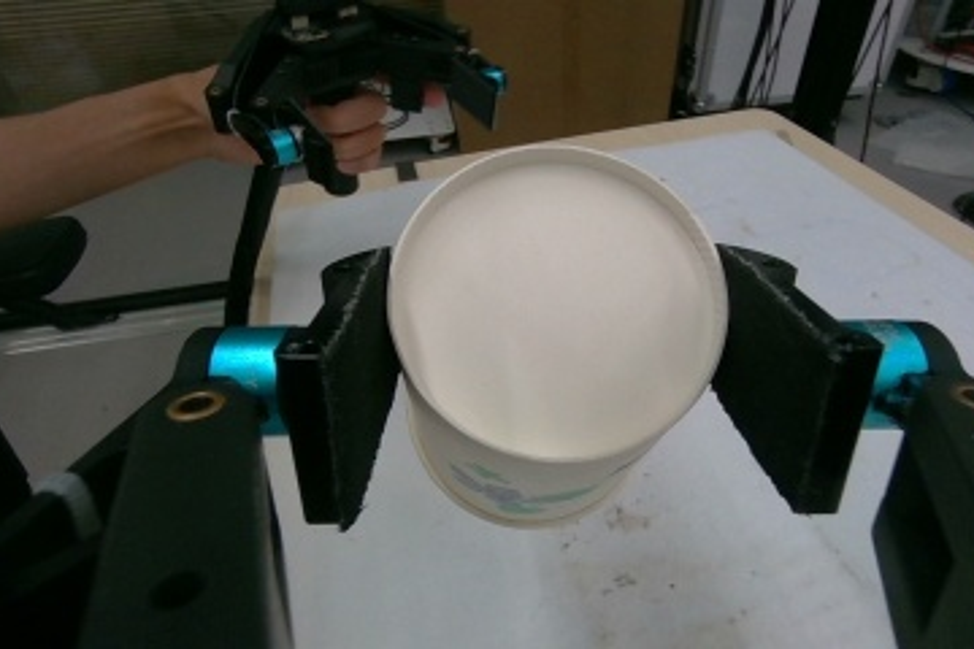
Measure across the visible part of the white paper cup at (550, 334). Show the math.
Physical span: about 5.4 cm
Edges: (419, 211), (660, 438)
Apparent span = sqrt((660 - 419)^2 + (438 - 211)^2) = 331 px
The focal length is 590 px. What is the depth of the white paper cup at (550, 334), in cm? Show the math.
Distance = focal length * physical span / apparent span = 590 * 5.4 / 331 = 9.6 cm
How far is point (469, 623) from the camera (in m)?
0.253
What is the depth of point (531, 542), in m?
0.279
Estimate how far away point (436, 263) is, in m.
0.099
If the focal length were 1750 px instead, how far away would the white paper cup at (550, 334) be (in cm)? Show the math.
Distance = focal length * physical span / apparent span = 1750 * 5.4 / 331 = 28.5 cm
